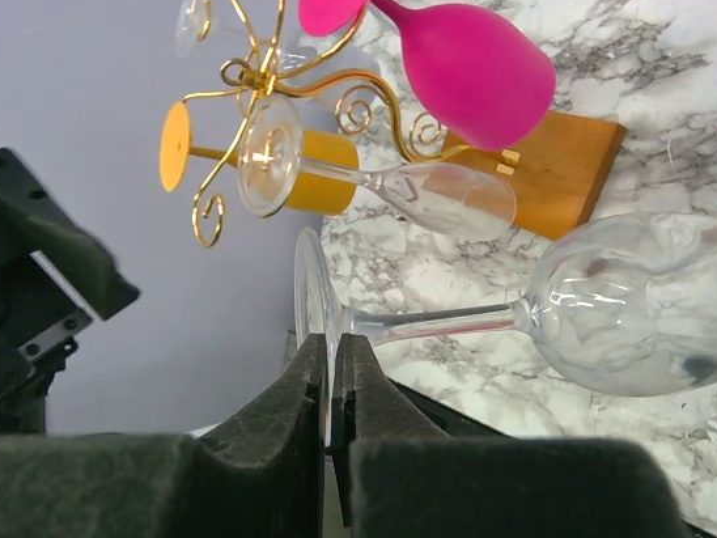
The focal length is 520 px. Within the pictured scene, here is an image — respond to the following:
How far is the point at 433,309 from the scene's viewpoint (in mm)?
651

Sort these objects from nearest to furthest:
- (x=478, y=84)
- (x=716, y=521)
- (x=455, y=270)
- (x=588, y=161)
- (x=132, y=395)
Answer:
(x=478, y=84) → (x=716, y=521) → (x=588, y=161) → (x=455, y=270) → (x=132, y=395)

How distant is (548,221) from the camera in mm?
513

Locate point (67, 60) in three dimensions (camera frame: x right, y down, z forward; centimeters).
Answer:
(-37.5, -26.8, 66.3)

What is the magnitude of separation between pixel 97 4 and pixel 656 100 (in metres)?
0.673

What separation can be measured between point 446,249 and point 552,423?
0.239 meters

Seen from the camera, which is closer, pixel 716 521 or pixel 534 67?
pixel 534 67

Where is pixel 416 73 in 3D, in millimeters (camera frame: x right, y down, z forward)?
(38, -126, 334)

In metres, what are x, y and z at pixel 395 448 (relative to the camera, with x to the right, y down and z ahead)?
(0.002, 0.012, 0.034)

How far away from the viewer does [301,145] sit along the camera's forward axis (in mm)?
283

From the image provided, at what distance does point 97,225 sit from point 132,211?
0.168 ft

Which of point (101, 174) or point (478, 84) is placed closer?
point (478, 84)

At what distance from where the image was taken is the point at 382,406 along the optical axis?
0.090 m

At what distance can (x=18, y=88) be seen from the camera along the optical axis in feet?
2.093

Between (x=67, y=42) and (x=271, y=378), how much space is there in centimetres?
59.0

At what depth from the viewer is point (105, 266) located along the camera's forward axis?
7.98 inches

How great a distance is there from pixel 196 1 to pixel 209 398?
621 millimetres

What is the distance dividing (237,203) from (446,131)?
1.164ft

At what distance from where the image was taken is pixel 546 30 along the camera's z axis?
561 mm

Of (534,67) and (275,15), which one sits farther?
(275,15)

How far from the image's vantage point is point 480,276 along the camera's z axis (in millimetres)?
597

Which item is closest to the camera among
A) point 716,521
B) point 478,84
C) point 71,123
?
point 478,84

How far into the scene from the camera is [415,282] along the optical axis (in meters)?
0.682
